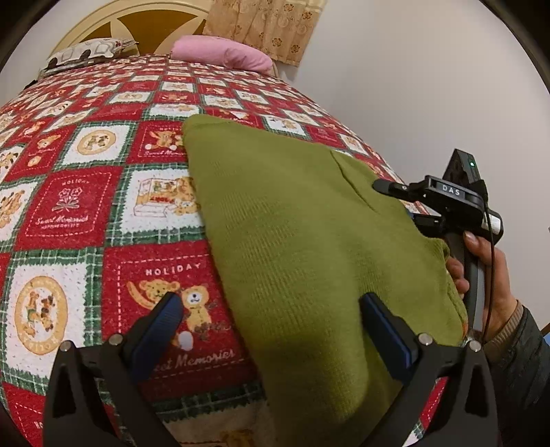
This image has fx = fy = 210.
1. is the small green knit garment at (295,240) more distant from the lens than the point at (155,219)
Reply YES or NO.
NO
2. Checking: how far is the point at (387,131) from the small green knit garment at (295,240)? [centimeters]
Roughly 143.0 cm
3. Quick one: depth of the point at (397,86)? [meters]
Roughly 0.929 m
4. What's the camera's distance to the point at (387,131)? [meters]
Roughly 1.097 m
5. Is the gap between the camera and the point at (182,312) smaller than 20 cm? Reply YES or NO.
YES
